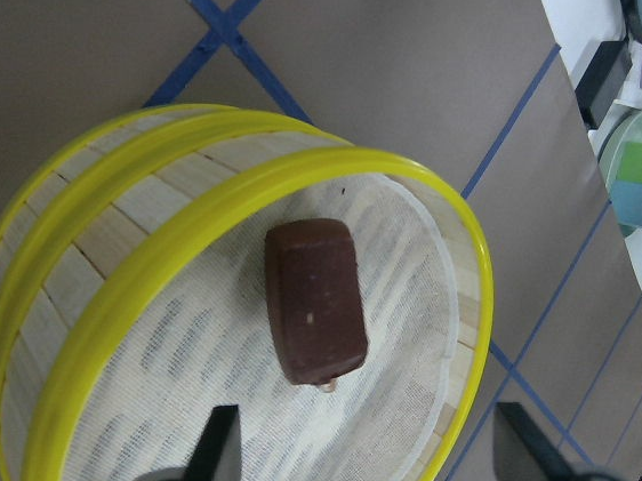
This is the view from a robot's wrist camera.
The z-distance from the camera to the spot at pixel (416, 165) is 21.3 cm.
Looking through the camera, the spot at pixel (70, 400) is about 15.3 cm away.
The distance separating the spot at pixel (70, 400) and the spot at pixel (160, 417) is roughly 6.6 cm.
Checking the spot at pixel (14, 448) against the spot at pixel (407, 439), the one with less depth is the spot at pixel (14, 448).
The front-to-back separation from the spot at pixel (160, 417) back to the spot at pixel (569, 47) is 40.3 cm.
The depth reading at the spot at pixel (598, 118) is 65.5 cm.
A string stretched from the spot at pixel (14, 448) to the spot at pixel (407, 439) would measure 20.3 cm.
